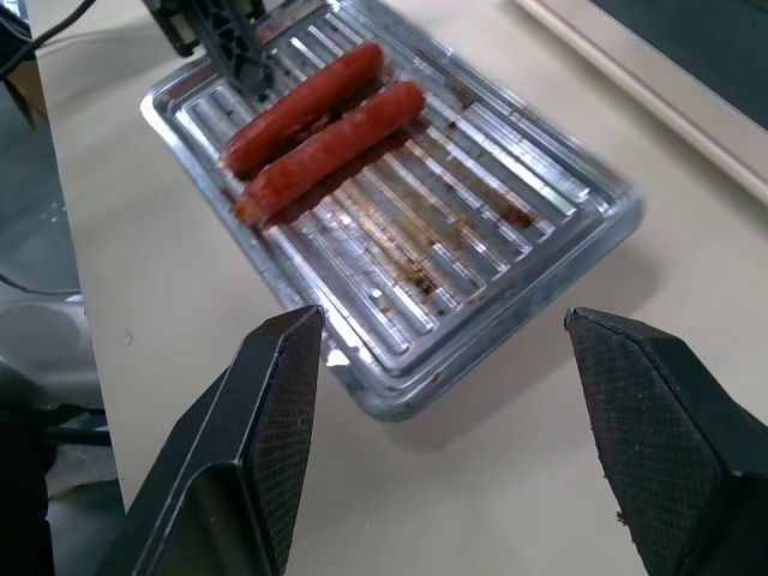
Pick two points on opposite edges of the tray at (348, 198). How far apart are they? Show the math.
True size ≈ 16.7 cm
Edges: (258, 272), (491, 83)
Size in the image = √((491 − 258)² + (272 − 83)²) = 300 px
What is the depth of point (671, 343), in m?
0.073
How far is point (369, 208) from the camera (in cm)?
24.6
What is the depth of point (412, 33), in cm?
29.2
